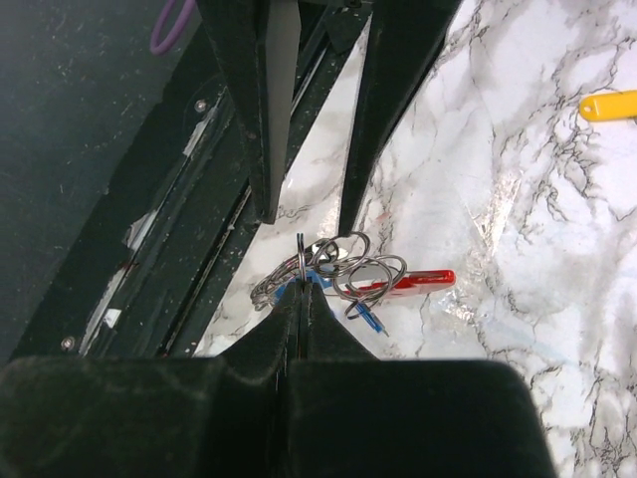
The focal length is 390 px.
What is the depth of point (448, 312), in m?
0.29
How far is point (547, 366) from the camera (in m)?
0.27
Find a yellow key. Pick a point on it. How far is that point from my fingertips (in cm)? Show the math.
Where the fingertips would meet: at (305, 293), depth ≈ 14.9 cm
Yellow key: at (604, 107), depth ≈ 30.3 cm
Forward = object depth − fingertip depth = 30.3 − 14.9 = 15.4 cm
Right of the fingertips ≈ 22.8 cm
Down from the fingertips ≈ -12.5 cm
Total distance = √(forward² + right² + down²) = √(15.4² + 22.8² + (-12.5)²) = 30.2 cm
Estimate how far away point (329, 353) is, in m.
0.08
